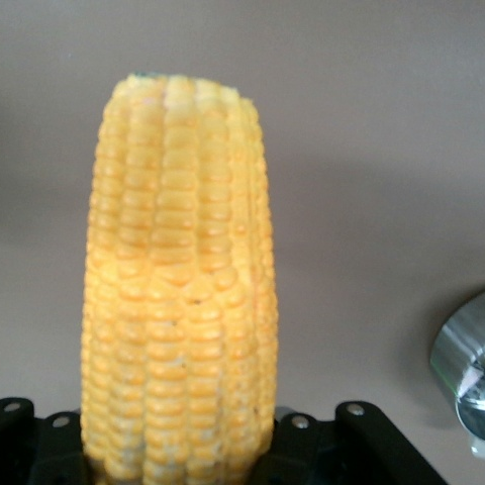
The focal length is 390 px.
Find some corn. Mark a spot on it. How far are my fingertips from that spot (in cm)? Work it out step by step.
Where the fingertips would meet: pixel (195, 386), depth ~ 16.4 cm
Corn: pixel (180, 320), depth ~ 8.5 cm
Ahead = object depth - fingertip depth = 8.5 - 16.4 = -7.9 cm
Right of the fingertips ~ 0.2 cm
Down from the fingertips ~ -4.3 cm
Straight-line distance = sqrt(ahead**2 + right**2 + down**2) = sqrt((-7.9)**2 + 0.2**2 + (-4.3)**2) = 9.0 cm
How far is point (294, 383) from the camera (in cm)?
60.2
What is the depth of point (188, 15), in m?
0.405
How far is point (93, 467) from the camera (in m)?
0.087
